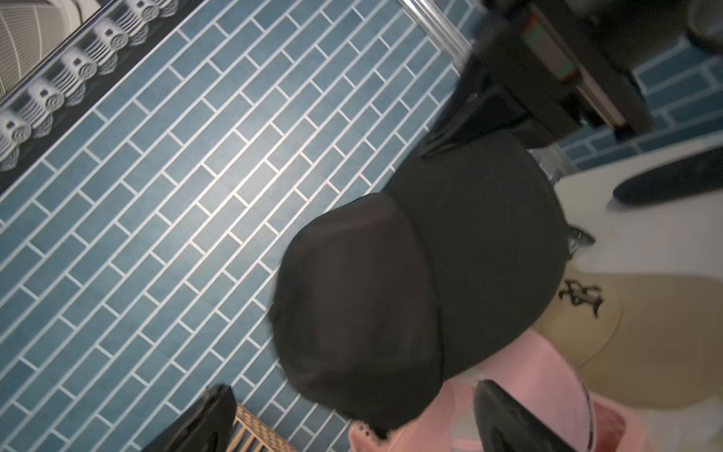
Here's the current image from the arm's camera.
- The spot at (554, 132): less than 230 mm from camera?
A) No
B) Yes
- B) Yes
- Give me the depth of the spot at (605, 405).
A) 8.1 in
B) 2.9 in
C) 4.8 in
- A) 8.1 in
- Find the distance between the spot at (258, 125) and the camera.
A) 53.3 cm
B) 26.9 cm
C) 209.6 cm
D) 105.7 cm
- A) 53.3 cm
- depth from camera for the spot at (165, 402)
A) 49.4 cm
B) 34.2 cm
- A) 49.4 cm
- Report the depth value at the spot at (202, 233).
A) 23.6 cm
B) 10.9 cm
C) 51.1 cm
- C) 51.1 cm
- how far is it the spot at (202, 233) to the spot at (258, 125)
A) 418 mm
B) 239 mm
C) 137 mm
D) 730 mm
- B) 239 mm
